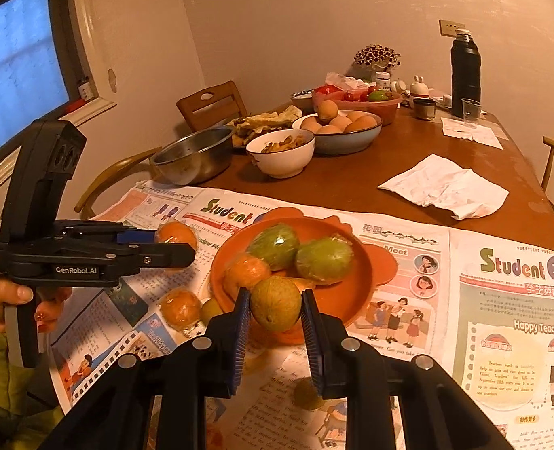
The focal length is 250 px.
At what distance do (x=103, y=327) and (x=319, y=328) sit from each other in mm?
272

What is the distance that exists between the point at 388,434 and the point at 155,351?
0.22 meters

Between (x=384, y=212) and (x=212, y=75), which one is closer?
(x=384, y=212)

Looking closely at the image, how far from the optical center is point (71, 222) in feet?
0.57

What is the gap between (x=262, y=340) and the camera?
0.619 feet

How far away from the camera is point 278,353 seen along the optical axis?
0.18m

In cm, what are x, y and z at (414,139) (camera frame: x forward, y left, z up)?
(45.8, -29.8, 18.8)

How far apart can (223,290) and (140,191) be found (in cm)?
41.5

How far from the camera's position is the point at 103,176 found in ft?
2.90

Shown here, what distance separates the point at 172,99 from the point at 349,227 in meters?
1.32

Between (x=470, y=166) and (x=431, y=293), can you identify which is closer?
(x=431, y=293)

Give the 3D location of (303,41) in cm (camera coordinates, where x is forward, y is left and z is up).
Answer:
(94.3, -12.5, 88.2)

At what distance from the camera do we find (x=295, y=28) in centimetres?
90.9

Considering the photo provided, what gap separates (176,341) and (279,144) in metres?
0.36

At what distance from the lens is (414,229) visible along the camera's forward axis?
0.25 metres

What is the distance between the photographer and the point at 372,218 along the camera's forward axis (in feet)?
0.92

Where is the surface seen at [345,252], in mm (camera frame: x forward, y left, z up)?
(199, -56, -22)

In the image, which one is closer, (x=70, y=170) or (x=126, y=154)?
(x=70, y=170)

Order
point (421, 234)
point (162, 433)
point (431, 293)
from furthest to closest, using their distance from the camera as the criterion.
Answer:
point (421, 234)
point (431, 293)
point (162, 433)

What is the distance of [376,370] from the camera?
0.195 feet

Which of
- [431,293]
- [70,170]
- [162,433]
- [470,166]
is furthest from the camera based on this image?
[470,166]

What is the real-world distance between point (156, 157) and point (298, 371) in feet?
1.59

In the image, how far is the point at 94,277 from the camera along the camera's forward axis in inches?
4.45
